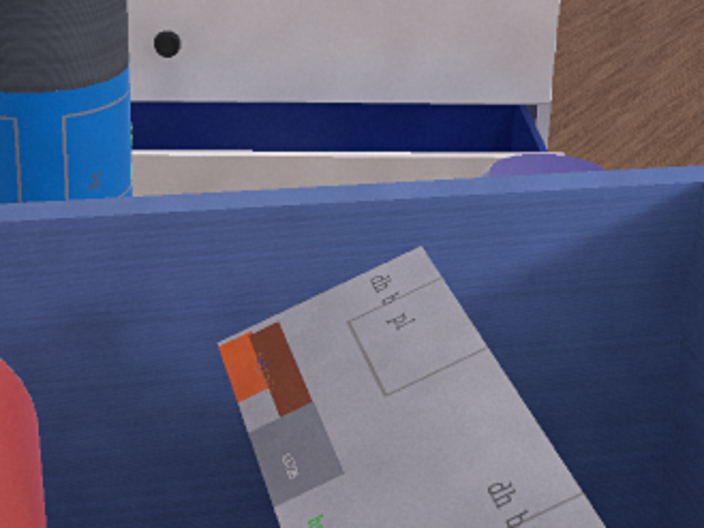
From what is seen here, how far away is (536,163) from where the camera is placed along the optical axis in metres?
0.635

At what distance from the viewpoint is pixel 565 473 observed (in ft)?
1.155

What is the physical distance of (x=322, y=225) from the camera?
0.495 m

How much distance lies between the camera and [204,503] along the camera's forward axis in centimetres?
52.5

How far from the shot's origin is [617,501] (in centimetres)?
56.1

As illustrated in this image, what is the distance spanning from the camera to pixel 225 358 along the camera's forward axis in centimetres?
44.7

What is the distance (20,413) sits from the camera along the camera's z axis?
39.7 centimetres

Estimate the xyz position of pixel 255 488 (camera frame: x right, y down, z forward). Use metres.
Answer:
(-0.030, 0.071, 0.527)

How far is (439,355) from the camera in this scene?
0.409 metres

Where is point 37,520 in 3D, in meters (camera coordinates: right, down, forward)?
(-0.071, 0.058, 0.379)

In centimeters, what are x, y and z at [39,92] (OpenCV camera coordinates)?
(-11.8, -6.4, 63.6)

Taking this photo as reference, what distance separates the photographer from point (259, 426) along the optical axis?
16.25 inches
